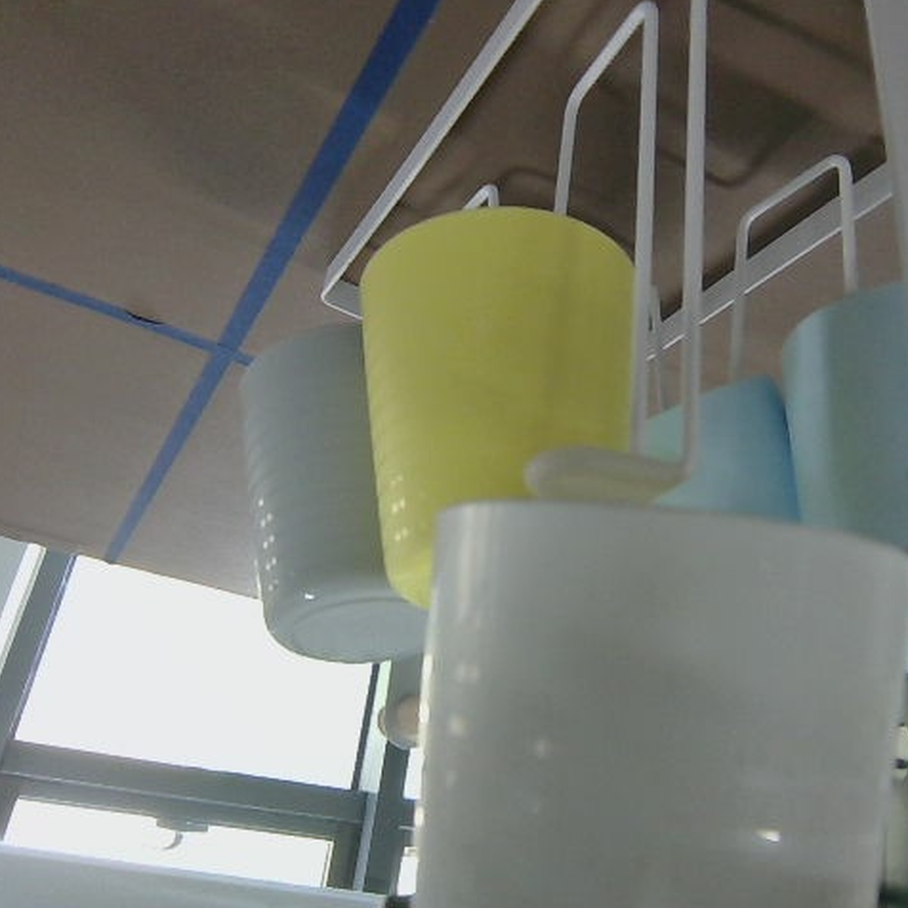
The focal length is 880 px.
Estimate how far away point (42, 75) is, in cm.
28.6
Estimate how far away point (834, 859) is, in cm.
10.6
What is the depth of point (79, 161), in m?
0.320
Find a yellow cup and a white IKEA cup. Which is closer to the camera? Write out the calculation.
Yellow cup: pixel (496, 308), depth: about 19.7 cm
White IKEA cup: pixel (662, 689), depth: about 10.3 cm
Depths: 10.3 < 19.7
Closer to the camera: white IKEA cup
